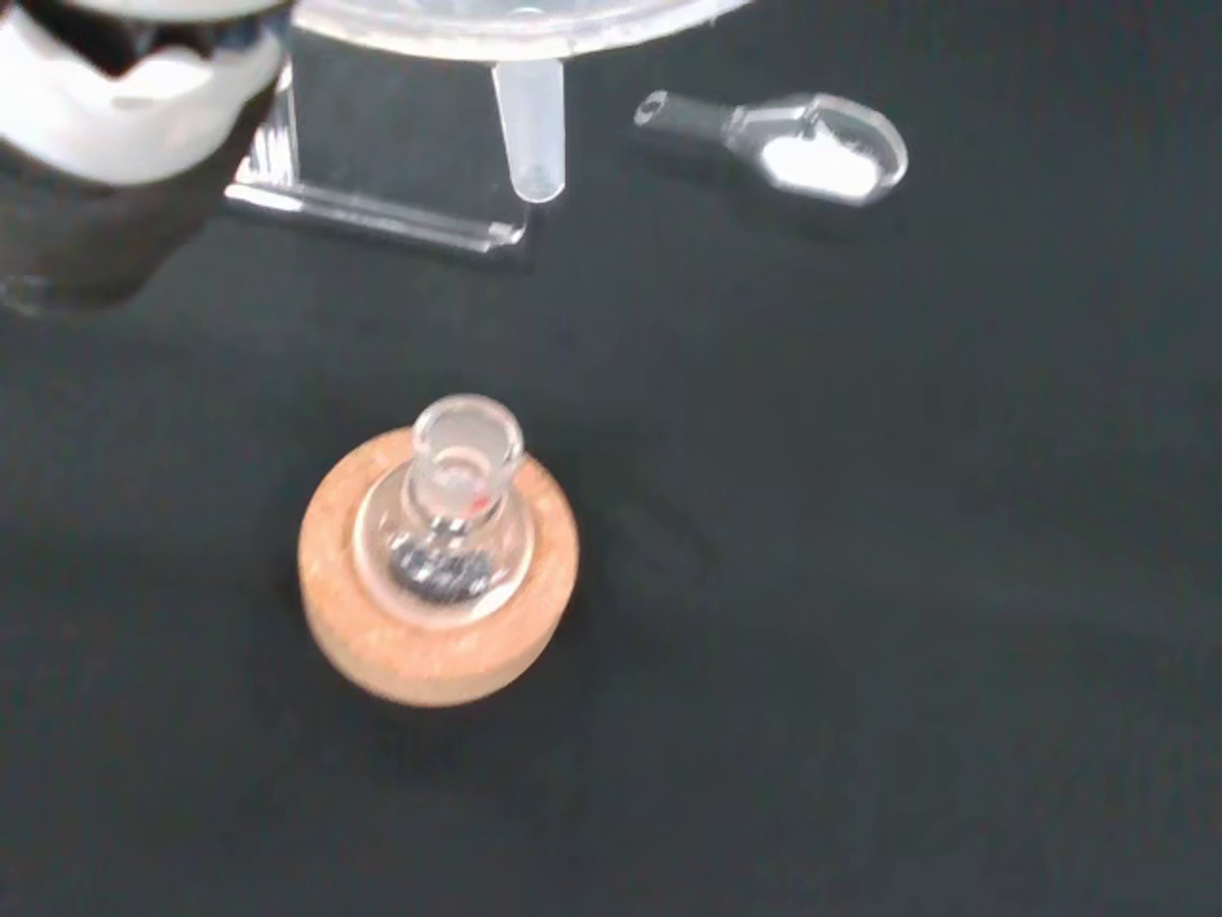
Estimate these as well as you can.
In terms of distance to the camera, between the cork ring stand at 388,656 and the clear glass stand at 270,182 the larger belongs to the clear glass stand.
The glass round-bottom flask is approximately 4.8 centimetres in width.
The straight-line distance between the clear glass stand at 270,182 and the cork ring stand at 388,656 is 18.6 centimetres.
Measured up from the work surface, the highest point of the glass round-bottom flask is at 8.9 centimetres.
